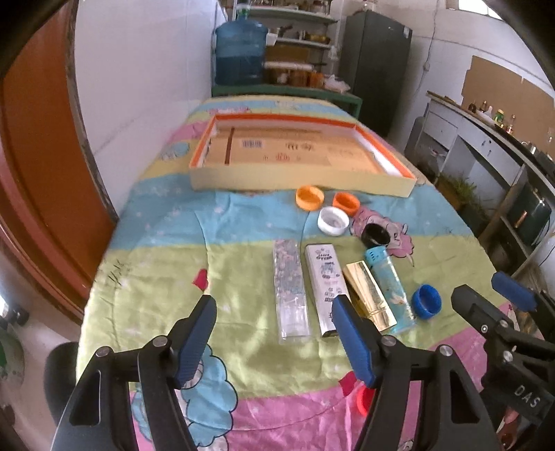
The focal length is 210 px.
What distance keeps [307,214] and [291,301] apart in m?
0.107

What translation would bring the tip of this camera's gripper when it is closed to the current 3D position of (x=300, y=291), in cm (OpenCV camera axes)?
(1.8, -0.1, 1.2)

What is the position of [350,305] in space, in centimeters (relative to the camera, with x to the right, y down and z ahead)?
(3.9, 3.2, 10.1)

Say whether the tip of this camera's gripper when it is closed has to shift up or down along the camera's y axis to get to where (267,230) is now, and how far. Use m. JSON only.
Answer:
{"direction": "up", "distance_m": 0.046}

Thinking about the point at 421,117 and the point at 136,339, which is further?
the point at 421,117

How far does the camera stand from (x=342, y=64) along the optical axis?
5.008 feet

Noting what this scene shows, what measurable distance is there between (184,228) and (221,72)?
106.6 centimetres

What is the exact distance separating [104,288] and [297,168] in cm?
22.6

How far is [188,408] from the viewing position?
93 millimetres

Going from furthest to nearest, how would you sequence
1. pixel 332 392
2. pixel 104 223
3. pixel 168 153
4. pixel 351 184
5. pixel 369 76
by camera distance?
pixel 369 76 → pixel 168 153 → pixel 351 184 → pixel 104 223 → pixel 332 392

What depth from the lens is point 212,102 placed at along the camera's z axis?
0.593 m

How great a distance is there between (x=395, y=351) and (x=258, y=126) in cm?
42.5

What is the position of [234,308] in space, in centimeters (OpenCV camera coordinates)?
(-2.9, 4.7, 14.5)

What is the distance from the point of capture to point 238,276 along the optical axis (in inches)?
6.42

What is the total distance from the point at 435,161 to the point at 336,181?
155.3 cm

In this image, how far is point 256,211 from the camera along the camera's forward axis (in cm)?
21.4

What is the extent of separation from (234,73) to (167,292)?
1121 mm

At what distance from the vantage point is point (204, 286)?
0.506 ft

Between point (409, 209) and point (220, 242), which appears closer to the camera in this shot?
point (220, 242)

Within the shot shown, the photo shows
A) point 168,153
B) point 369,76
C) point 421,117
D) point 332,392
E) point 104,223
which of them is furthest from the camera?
point 369,76

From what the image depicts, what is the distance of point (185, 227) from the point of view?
0.192 metres

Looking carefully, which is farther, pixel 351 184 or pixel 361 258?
pixel 351 184

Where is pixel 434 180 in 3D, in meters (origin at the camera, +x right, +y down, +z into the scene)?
(1.161, -0.448, 1.179)

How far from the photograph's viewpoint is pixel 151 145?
0.284 m

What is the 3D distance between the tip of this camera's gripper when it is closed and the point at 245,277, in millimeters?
41

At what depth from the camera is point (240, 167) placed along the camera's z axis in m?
0.213

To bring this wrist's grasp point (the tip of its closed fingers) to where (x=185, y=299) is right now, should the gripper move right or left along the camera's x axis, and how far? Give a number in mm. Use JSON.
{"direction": "left", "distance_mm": 67}
